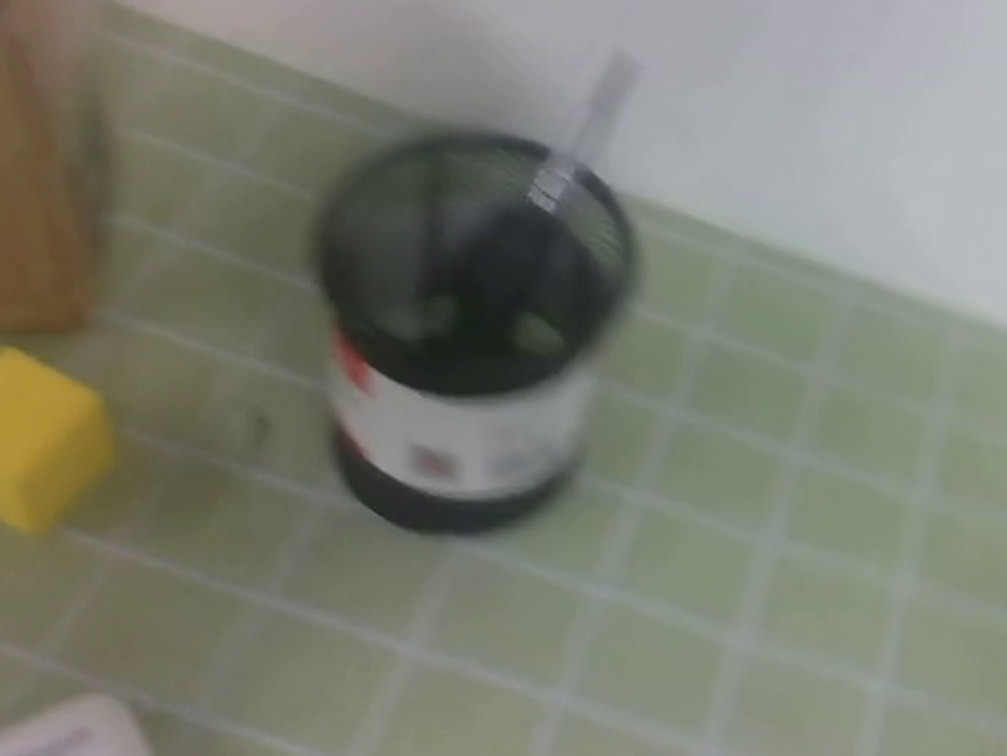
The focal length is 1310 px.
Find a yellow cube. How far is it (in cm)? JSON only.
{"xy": [55, 427], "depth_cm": 39.7}
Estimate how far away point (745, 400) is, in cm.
48.5
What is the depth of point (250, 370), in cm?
45.6
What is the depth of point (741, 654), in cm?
42.2
